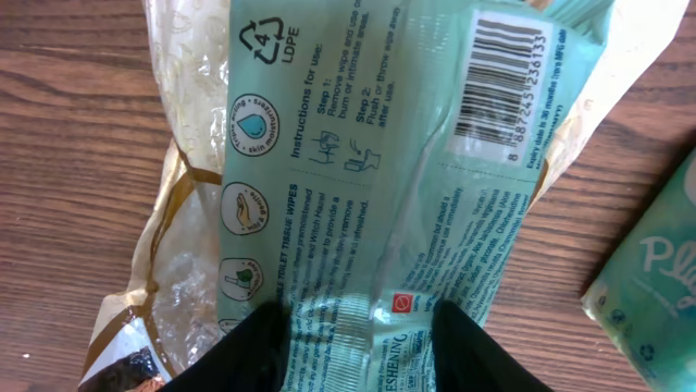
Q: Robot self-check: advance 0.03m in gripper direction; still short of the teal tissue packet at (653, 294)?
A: no
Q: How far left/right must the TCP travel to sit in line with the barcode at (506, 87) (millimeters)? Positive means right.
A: 34
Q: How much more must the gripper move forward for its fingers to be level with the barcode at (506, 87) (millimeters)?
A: 7
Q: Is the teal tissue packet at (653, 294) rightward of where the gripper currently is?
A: yes
